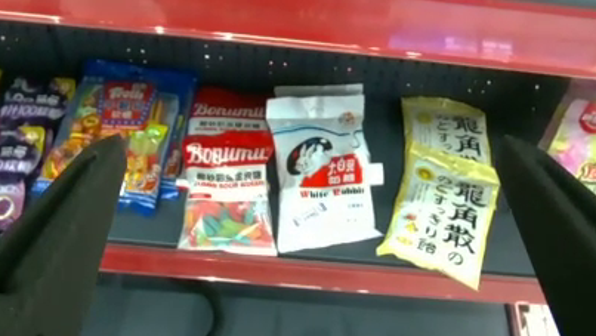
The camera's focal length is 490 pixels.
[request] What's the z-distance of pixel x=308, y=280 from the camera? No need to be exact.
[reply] Around 64cm.
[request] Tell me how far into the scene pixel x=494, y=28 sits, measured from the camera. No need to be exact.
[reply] Around 29cm.
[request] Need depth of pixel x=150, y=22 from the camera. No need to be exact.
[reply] Around 29cm.
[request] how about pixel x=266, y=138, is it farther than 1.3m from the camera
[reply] Nope.
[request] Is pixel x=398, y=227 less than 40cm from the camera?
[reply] Nope.
